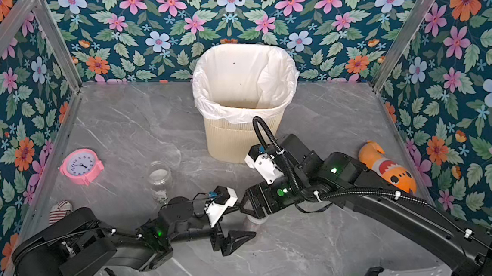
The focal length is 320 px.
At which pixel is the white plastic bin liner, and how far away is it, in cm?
(242, 83), 98.4 cm
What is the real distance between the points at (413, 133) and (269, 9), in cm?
64.5
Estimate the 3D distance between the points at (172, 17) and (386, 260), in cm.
94.1
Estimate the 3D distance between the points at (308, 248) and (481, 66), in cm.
64.3
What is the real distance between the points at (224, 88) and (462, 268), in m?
0.707
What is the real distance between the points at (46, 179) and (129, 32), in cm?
55.8
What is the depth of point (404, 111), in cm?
110.9
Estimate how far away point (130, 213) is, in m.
0.892
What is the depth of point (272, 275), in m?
0.805
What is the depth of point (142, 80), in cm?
125.2
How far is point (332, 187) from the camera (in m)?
0.510
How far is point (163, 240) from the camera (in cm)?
67.1
